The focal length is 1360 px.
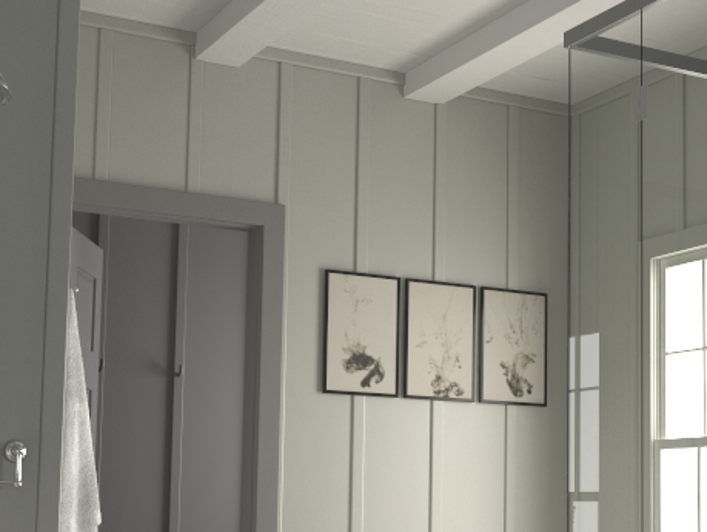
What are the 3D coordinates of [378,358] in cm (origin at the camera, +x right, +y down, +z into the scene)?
(9, 35, 512)

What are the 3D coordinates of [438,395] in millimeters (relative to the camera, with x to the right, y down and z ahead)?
(327, 499, 5216)

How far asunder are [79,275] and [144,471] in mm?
1220

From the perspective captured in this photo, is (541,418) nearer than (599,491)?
No

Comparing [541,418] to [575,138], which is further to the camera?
[541,418]

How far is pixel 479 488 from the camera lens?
5250 millimetres

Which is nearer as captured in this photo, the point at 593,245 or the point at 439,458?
the point at 593,245

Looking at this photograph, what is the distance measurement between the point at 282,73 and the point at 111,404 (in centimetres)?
177

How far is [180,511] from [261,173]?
1.81 m

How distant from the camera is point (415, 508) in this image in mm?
5112

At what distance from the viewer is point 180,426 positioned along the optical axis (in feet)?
20.0

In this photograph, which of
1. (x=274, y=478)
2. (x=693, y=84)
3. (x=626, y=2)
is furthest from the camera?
(x=274, y=478)

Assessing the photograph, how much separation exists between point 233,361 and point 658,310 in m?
3.37

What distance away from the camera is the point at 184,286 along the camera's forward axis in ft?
20.4

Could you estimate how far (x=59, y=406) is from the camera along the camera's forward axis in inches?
140

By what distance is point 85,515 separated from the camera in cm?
365

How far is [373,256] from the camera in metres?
5.20

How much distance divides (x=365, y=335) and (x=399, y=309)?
7.0 inches

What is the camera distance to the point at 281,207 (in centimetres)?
504

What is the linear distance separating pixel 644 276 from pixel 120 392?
332 centimetres

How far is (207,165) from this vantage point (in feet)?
16.3

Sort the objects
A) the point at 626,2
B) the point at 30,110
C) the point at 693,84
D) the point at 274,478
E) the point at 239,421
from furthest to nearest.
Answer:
the point at 239,421 → the point at 274,478 → the point at 30,110 → the point at 626,2 → the point at 693,84

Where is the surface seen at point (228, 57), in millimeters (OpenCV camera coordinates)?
(-440, -736, 4970)
